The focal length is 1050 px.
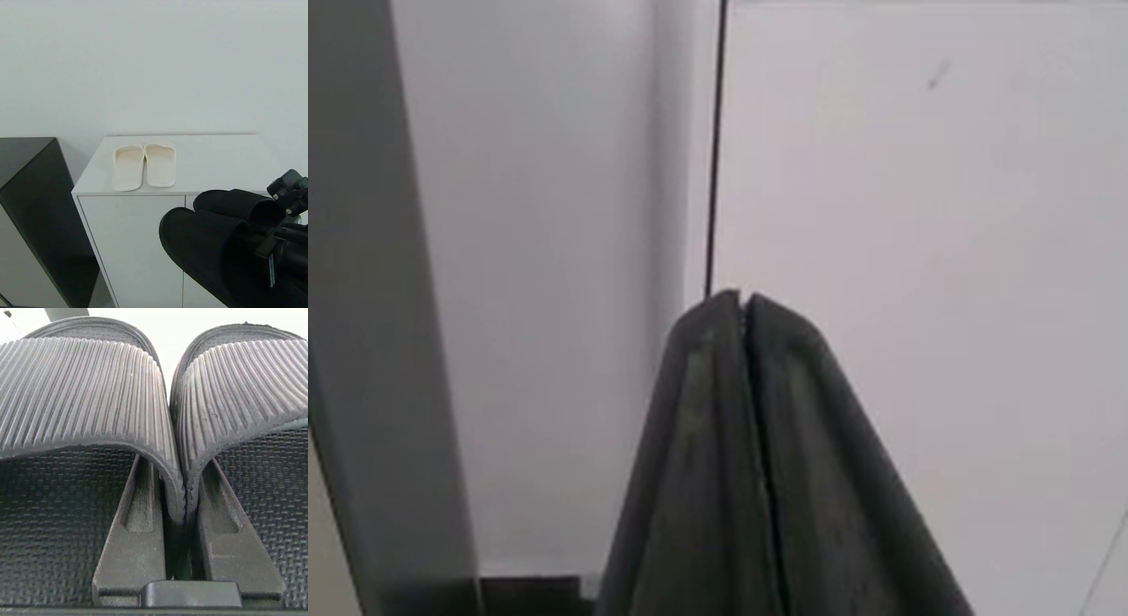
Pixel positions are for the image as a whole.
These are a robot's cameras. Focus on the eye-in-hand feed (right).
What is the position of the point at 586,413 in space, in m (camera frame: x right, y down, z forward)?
(-0.104, 0.084, 0.810)

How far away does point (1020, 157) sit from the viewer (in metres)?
0.418

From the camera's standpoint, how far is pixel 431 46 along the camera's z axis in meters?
0.646

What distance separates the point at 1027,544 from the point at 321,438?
37.1 cm

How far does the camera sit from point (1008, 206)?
16.90 inches

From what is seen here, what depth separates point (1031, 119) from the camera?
0.409 meters

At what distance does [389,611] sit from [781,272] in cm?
31.2

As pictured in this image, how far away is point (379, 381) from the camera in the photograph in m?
0.577

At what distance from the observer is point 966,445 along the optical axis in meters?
0.511

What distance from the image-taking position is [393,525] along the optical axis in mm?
591

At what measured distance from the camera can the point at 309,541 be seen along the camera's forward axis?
1.666 feet

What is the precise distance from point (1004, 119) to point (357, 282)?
325 mm

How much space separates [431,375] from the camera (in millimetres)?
709

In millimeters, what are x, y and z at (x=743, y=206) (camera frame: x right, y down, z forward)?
(9, -41, 429)

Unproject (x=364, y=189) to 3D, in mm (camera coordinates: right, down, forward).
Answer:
(-191, -63, 551)

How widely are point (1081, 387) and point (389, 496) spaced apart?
14.87 inches

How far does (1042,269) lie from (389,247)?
367 millimetres
